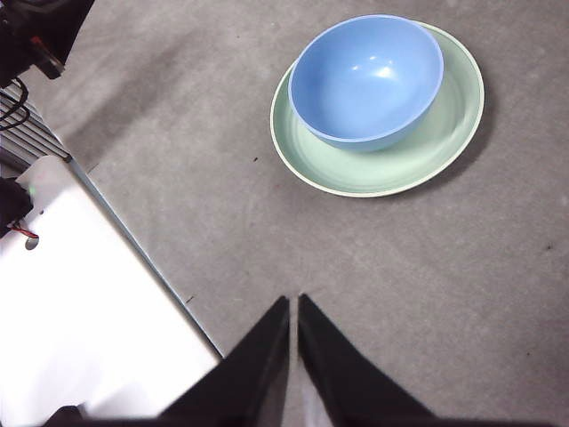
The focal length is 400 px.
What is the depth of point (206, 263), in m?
0.394
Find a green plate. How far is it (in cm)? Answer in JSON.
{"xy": [389, 171], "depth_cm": 37.2}
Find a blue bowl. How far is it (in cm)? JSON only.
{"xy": [366, 80], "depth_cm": 40.6}
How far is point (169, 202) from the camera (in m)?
0.435
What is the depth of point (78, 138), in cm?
51.2
